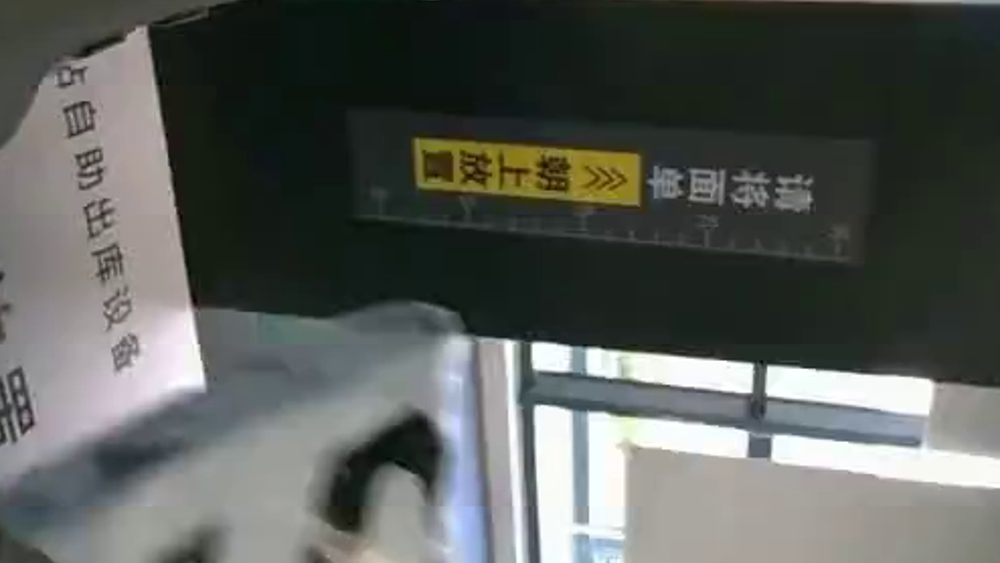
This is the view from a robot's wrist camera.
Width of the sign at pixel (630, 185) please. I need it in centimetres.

4.6

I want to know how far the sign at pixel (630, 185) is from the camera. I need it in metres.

0.337

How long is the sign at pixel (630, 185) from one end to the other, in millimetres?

203

